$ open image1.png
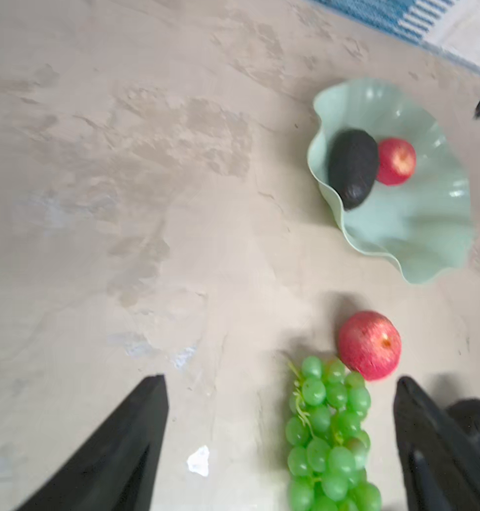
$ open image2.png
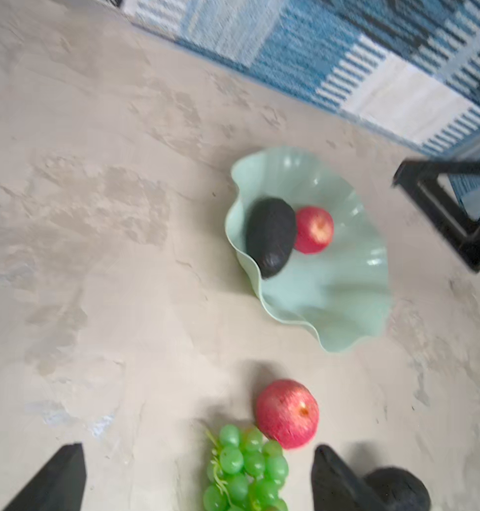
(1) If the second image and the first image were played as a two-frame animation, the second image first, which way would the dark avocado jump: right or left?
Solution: right
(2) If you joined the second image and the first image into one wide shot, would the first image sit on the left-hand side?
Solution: yes
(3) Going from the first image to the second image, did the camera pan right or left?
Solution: right
